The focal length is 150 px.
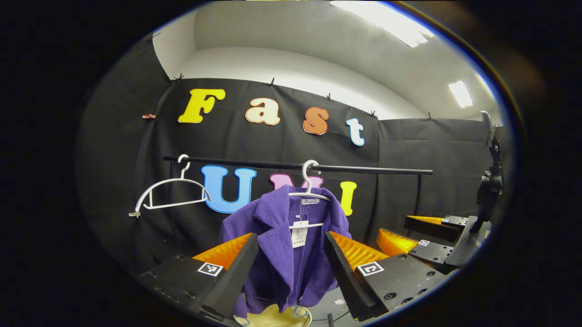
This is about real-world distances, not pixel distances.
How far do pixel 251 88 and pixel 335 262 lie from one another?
122.6 cm

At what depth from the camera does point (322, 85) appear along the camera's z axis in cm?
134.0

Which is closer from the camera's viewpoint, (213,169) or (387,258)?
(387,258)

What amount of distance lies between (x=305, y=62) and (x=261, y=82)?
1054 mm

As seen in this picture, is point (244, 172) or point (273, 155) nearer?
point (244, 172)

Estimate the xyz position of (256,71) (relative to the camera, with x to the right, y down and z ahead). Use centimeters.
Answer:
(-34.7, -108.7, 115.4)

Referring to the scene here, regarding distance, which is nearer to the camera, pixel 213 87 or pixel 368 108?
pixel 213 87

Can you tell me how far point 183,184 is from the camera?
0.65 m

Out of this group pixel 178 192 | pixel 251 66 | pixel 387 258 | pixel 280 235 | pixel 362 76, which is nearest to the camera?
pixel 387 258

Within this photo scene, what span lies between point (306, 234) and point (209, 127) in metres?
0.87

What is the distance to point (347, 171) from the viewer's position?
34.6cm

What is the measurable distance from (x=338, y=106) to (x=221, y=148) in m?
1.02

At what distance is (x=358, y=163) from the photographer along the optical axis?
1002 mm

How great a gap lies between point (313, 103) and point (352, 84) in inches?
37.46

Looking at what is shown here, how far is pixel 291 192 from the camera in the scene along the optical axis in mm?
347

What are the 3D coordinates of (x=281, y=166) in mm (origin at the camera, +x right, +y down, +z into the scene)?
(-23, 2, 363)

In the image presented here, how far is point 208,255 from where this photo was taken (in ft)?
0.27

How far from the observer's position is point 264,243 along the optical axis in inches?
9.01

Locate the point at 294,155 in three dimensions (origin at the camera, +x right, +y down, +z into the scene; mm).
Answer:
(26, -77, 925)

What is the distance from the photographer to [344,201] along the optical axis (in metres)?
0.89

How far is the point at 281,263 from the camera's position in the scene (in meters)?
0.22

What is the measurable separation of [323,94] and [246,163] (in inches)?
47.61

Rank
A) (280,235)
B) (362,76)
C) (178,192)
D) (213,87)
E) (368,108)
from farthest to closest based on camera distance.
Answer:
(362,76) > (368,108) > (213,87) > (178,192) > (280,235)
